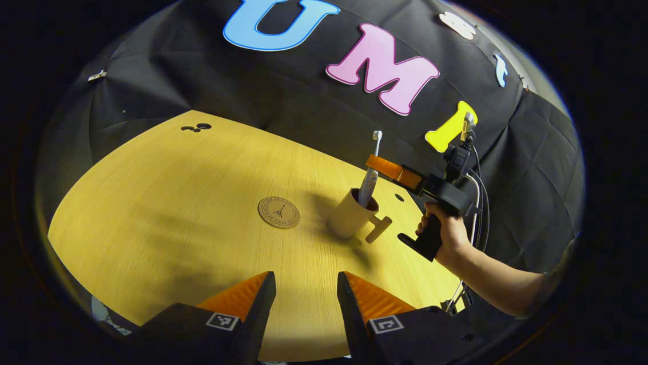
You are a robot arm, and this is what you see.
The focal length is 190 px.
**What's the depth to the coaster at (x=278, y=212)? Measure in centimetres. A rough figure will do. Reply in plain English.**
Measured from the camera, the coaster at (x=278, y=212) is 36 cm away.

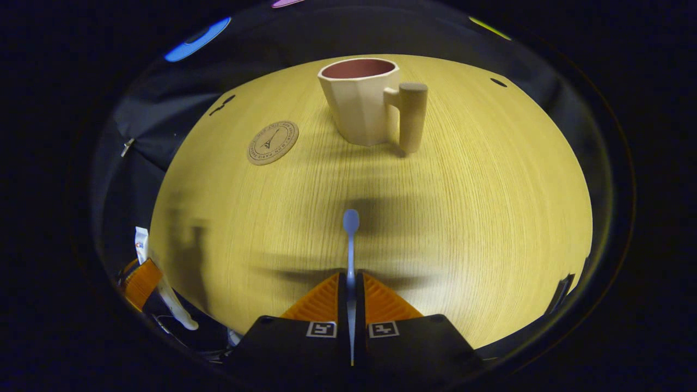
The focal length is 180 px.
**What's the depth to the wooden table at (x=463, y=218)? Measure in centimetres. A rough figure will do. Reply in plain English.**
Measured from the camera, the wooden table at (x=463, y=218) is 15 cm away.

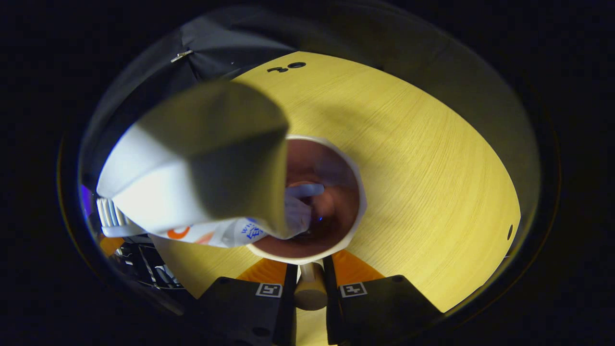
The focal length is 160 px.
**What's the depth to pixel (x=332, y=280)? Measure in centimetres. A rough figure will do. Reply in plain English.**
Measured from the camera, pixel (x=332, y=280) is 7 cm away.

